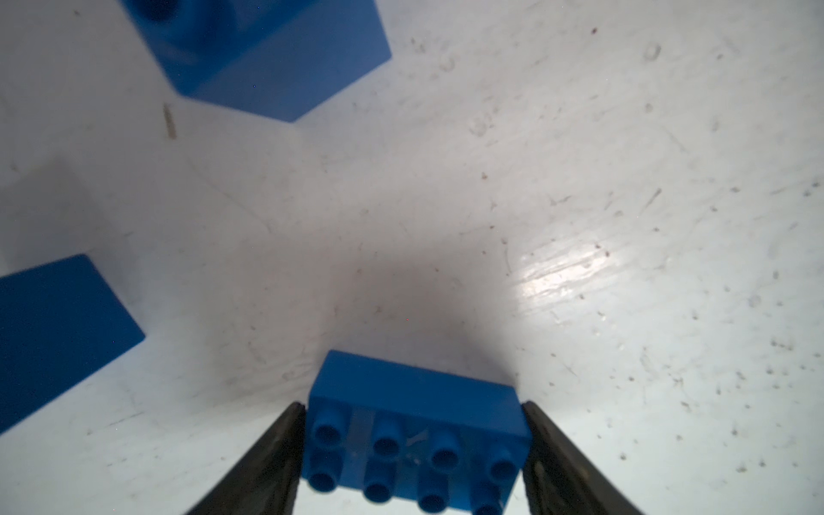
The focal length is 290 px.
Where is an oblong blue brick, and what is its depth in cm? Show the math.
Pixel: (415, 430)
Opposite edges: (307, 417), (526, 461)
Apparent span = sqrt((526 - 307)^2 + (461 - 417)^2) = 223 px
Real span ≈ 6.3 cm
Distance = focal length * real span / apparent span = 290 * 6.3 / 223 = 8.2 cm
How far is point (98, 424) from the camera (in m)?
0.11
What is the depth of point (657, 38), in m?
0.07
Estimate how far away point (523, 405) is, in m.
0.09
